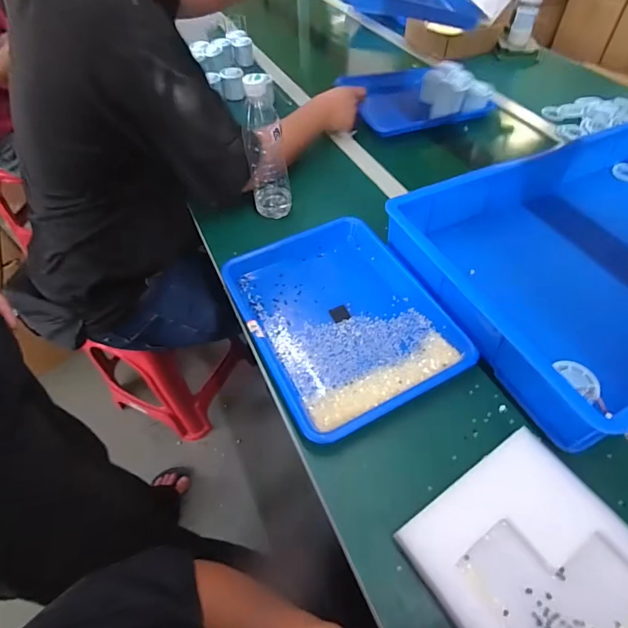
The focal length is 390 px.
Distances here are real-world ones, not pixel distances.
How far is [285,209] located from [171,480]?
0.83m

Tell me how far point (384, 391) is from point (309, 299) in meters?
0.19

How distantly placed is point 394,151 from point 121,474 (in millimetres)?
1010

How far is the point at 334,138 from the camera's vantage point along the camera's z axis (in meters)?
0.87

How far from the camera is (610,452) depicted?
0.43 metres

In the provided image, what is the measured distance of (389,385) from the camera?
1.631 feet

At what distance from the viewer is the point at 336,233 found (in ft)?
2.19

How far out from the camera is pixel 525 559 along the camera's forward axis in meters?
0.36

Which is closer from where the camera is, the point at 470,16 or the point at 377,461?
the point at 377,461

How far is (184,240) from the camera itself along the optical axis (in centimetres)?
74.8

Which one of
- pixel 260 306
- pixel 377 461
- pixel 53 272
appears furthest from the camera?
pixel 53 272

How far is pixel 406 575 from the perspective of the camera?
377 mm

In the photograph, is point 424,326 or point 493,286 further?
point 493,286

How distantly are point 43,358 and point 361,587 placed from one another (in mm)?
1419

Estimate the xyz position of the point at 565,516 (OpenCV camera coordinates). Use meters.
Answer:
(0.249, 0.200, 0.374)

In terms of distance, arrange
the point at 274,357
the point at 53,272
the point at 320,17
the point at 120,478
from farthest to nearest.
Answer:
1. the point at 320,17
2. the point at 120,478
3. the point at 53,272
4. the point at 274,357

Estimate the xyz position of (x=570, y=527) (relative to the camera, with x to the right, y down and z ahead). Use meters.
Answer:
(0.252, 0.209, 0.370)

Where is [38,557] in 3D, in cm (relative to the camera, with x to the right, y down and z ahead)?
(-36.0, 32.1, 53.5)

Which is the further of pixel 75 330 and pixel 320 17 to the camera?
pixel 320 17

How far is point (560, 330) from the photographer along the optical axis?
55.3cm

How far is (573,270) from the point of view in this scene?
59.8 centimetres

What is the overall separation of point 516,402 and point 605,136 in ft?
1.93

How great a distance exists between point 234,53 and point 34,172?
0.68 metres
